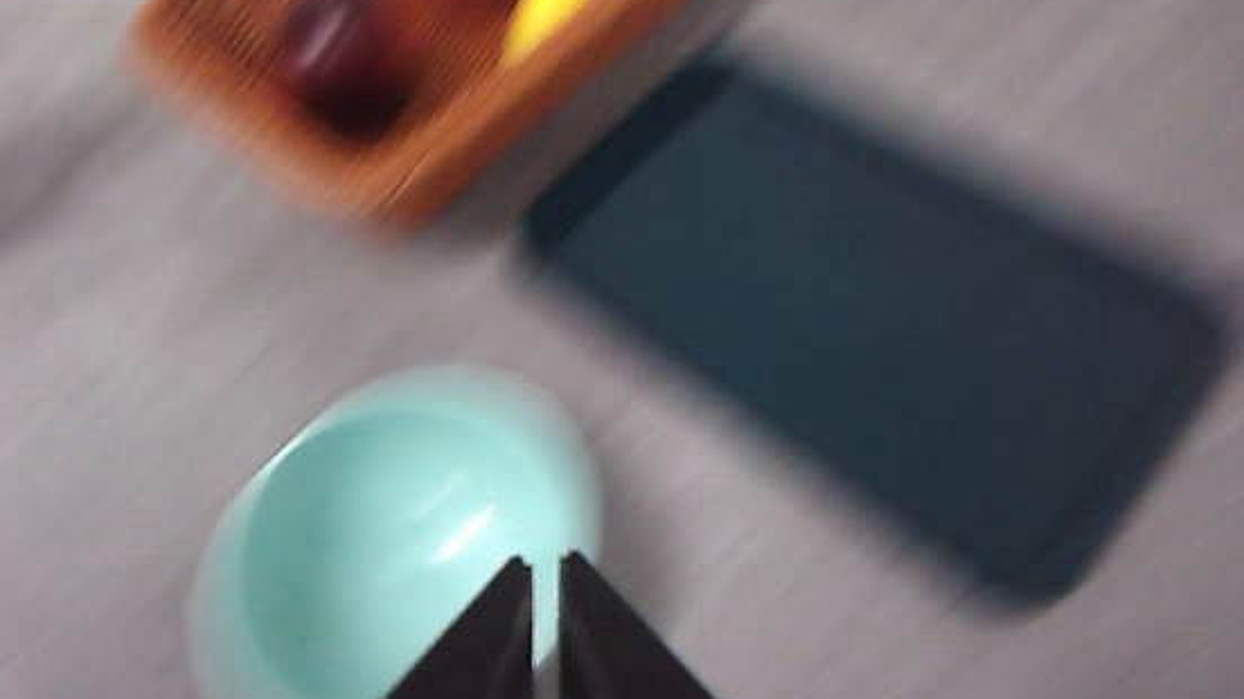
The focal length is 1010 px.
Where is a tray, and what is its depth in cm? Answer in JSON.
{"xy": [886, 314], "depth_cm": 41.7}
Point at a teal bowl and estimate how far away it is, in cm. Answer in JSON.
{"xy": [393, 558], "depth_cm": 37.8}
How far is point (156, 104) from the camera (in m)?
0.551
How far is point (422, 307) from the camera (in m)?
0.452
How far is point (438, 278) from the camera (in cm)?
46.1
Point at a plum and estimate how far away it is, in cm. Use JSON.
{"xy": [336, 41], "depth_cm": 46.2}
